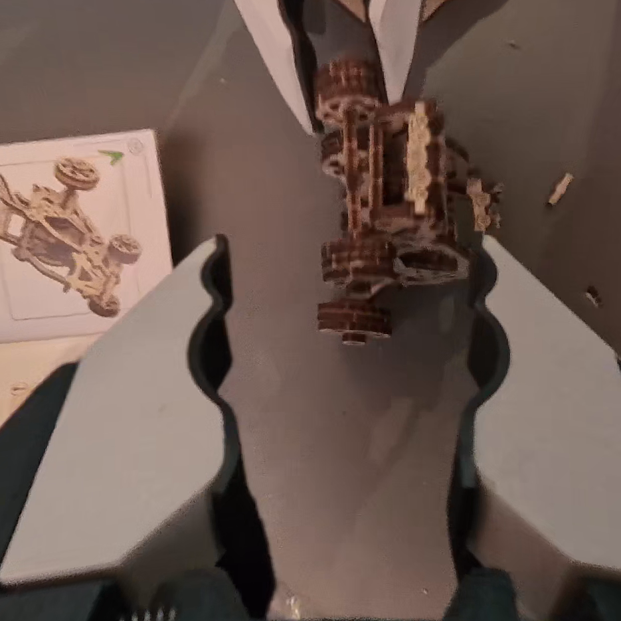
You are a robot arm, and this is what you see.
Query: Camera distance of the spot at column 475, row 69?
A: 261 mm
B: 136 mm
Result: A
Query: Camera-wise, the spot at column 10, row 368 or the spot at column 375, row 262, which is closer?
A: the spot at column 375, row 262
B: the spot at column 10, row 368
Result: A
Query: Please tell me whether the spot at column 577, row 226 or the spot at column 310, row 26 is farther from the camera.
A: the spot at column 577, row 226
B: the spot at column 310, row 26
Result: A
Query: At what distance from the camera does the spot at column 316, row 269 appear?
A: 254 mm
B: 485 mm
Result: A
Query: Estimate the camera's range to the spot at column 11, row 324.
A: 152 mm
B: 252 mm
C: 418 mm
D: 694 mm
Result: B
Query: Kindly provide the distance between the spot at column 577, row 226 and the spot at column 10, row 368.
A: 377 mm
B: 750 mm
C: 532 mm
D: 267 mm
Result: D
